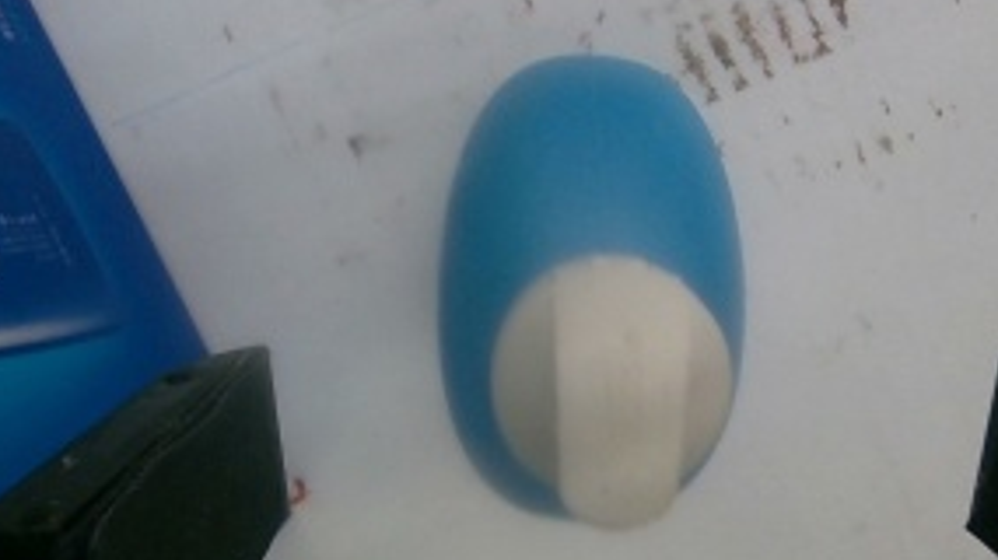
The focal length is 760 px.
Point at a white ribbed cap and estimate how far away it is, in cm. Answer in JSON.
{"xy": [607, 383], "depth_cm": 9.5}
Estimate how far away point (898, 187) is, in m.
0.287
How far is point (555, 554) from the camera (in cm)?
31.0
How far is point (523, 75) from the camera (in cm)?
26.5
